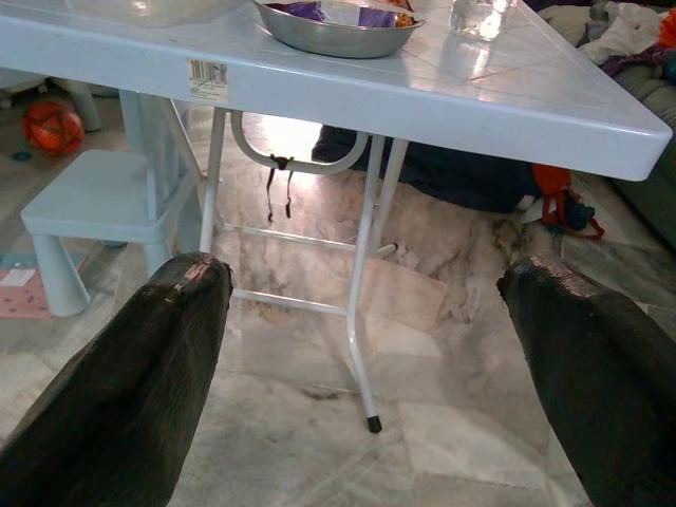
<question>What's the depth to the point at x=393, y=269? No need to be exact.</question>
<answer>It's about 126 cm away.</answer>
<question>What is the distance between the camera and the point at x=213, y=454? No need to be exact.</question>
<answer>It's about 82 cm away.</answer>
<question>What's the straight distance from the point at x=219, y=92 over to the point at x=393, y=269? No need to be exact.</question>
<answer>roughly 97 cm</answer>
